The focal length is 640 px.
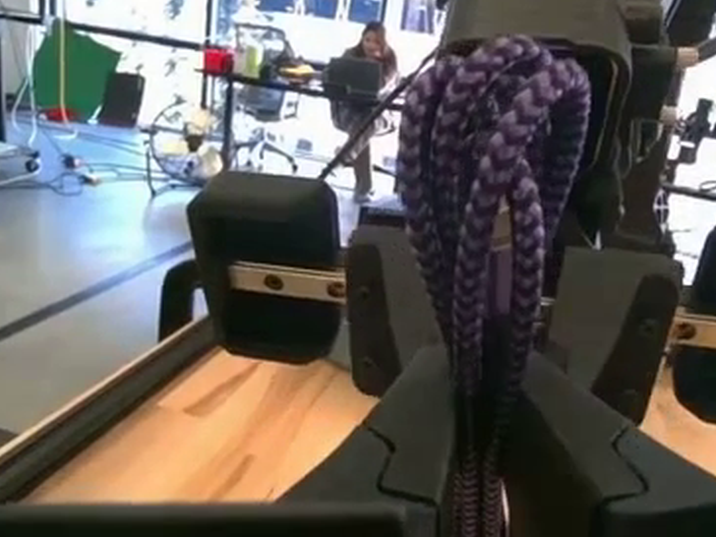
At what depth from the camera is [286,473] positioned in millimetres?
431

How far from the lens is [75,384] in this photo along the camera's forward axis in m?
2.037

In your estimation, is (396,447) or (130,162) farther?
(130,162)

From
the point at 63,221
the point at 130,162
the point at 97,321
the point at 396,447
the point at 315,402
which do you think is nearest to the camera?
the point at 396,447

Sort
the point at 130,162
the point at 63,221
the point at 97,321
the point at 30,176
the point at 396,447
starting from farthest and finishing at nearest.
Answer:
1. the point at 130,162
2. the point at 30,176
3. the point at 63,221
4. the point at 97,321
5. the point at 396,447

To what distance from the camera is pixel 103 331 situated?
93.74 inches

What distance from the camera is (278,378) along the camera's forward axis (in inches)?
21.53

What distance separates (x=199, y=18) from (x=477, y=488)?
192.42 inches

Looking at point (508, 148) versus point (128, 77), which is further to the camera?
point (128, 77)

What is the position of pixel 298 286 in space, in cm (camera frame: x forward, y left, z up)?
(17.8, 1.6, -0.5)

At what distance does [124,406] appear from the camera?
18.70 inches

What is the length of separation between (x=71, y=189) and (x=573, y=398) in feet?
14.337

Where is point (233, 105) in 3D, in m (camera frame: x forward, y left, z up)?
(4.304, 0.813, 1.078)

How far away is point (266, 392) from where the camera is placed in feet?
1.720

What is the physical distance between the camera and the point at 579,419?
7.4 cm

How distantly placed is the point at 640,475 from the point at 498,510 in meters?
0.037

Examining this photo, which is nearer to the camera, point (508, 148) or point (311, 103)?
point (508, 148)

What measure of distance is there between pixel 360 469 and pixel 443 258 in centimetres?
3.2

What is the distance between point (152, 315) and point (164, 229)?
1.126 m

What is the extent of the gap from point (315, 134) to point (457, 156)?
429.9 cm

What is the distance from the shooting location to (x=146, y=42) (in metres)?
4.560

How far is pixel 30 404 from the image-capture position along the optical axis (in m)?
1.913

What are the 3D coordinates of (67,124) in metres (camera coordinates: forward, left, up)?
(4.703, 2.037, 1.016)
